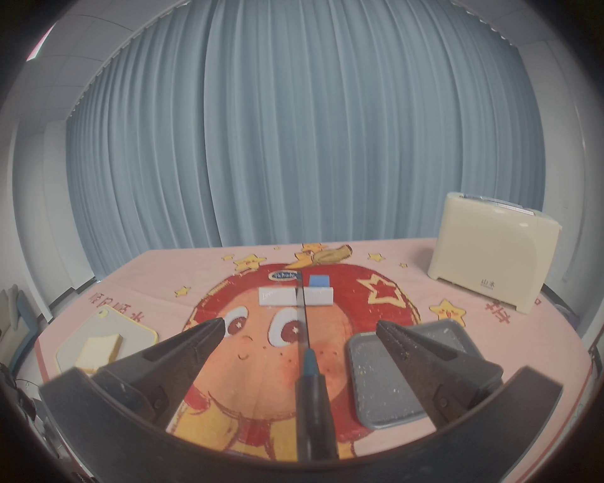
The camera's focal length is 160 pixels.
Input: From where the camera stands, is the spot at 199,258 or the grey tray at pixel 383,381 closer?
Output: The grey tray at pixel 383,381
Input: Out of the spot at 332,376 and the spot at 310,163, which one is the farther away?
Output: The spot at 310,163
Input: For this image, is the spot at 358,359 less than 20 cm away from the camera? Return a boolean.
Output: True
